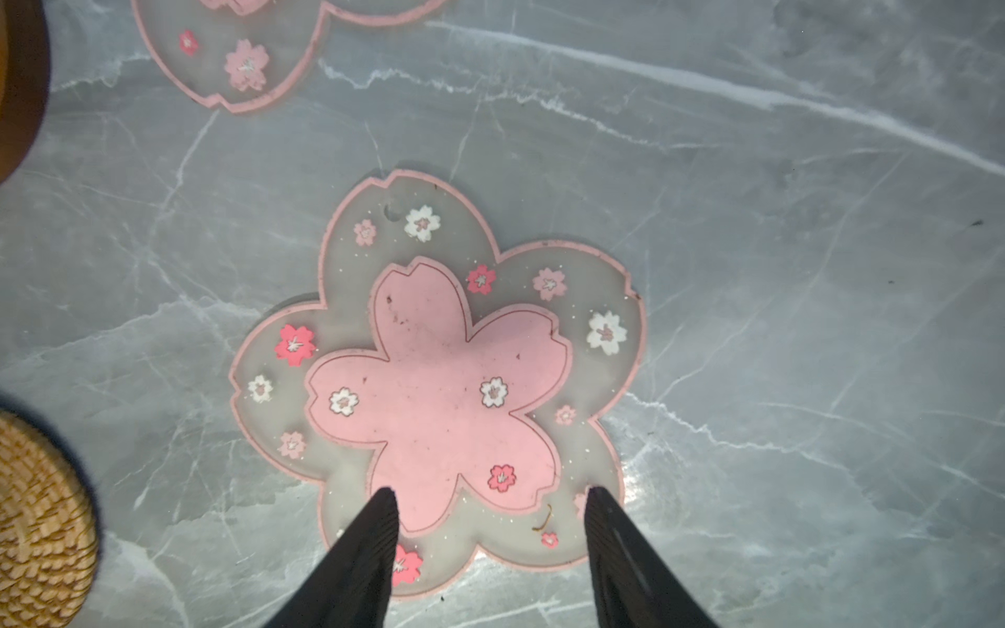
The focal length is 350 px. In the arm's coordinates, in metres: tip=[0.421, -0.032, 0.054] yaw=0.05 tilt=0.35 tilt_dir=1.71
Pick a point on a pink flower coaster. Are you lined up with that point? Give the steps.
Pink flower coaster: at (437, 384)
Where the gripper would land: (497, 434)
Offset right in the picture ≈ -0.023 m
Offset up in the picture ≈ 0.018 m
Picture right, in the arm's axes = (cos(yaw), sin(yaw)) = (cos(0.05), sin(0.05)) = (0.999, 0.050)
Picture up, in the arm's axes = (-sin(yaw), cos(yaw)) = (-0.050, 0.999)
Move = offset right · picture right + offset up · picture up = -0.023 · (0.999, 0.050) + 0.018 · (-0.050, 0.999) = (-0.024, 0.017) m
Target = tip + move = (0.421, -0.032) + (-0.024, 0.017) = (0.397, -0.015) m
Length of the move = √((-0.024)² + 0.017²) = 0.029 m
Lined up (within 0.02 m)? 0.029 ≥ 0.02, so no
